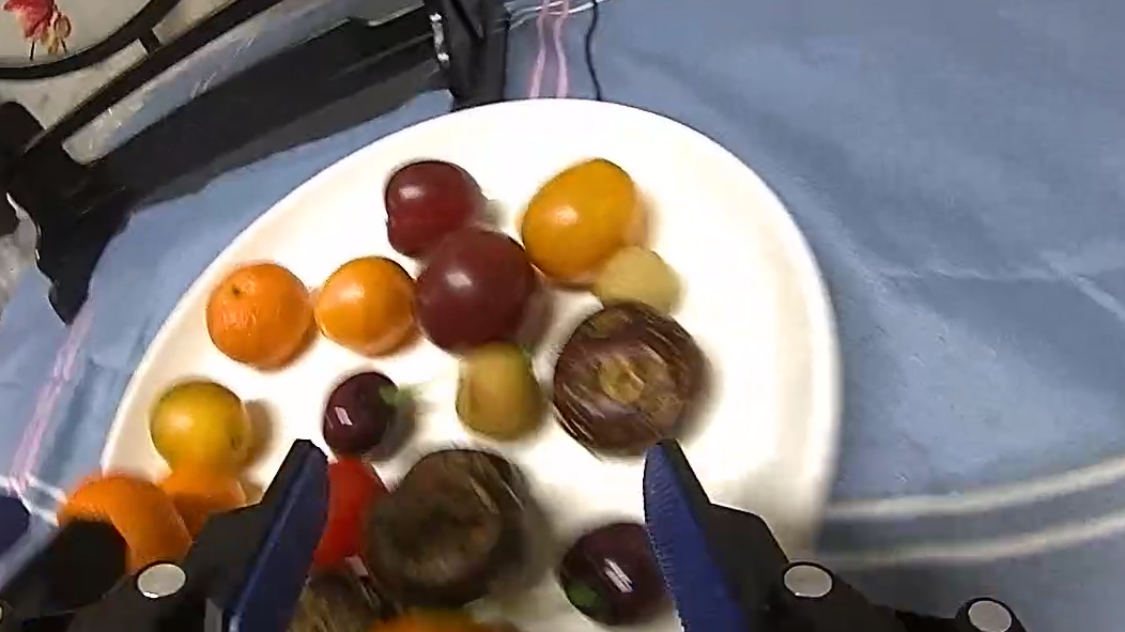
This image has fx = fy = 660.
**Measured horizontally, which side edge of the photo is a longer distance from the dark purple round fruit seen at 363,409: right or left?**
right

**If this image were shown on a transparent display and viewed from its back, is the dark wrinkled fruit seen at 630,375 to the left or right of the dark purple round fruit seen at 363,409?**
left

